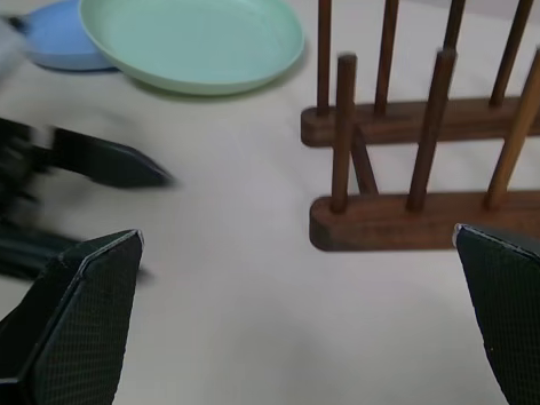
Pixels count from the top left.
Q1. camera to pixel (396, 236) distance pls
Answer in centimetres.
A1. 22.0 centimetres

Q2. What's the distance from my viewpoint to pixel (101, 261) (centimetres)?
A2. 7.8 centimetres

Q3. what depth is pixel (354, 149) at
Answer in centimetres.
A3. 28.3 centimetres

